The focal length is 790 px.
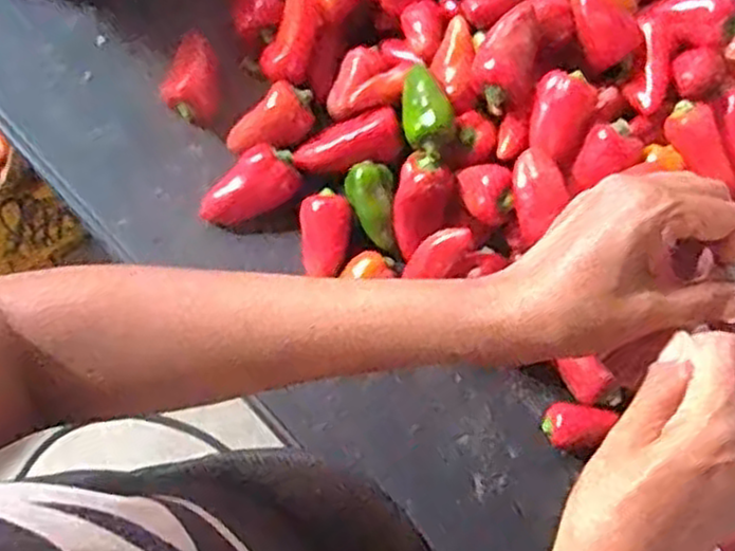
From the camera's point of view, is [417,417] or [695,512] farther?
[417,417]

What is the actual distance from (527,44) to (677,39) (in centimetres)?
14.3

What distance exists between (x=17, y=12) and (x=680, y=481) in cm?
73.7

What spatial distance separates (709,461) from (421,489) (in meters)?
0.36

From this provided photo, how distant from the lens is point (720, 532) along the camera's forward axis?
313mm

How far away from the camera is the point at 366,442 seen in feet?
2.12

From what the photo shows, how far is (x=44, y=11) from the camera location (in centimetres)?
77.0

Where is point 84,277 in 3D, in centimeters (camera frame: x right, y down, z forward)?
(-12.6, 0.1, 36.2)

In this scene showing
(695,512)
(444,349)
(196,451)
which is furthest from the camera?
(196,451)

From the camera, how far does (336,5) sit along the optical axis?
28.04 inches

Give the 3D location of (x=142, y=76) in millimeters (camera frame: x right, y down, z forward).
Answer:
(-204, -181, 740)

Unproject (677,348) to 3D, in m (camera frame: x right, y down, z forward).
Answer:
(0.142, 0.034, 0.351)

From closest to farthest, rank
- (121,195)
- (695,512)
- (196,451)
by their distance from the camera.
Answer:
(695,512)
(196,451)
(121,195)

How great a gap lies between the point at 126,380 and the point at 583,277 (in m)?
0.21

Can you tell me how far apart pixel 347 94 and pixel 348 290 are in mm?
377

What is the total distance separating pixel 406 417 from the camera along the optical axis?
2.141 ft

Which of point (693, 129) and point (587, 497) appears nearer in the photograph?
point (587, 497)

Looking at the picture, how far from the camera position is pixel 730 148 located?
63.9 centimetres

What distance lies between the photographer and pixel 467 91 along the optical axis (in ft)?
2.10

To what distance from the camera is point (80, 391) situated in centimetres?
34.8

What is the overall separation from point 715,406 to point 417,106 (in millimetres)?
388

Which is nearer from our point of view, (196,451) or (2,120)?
(196,451)

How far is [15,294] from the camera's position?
0.35 meters
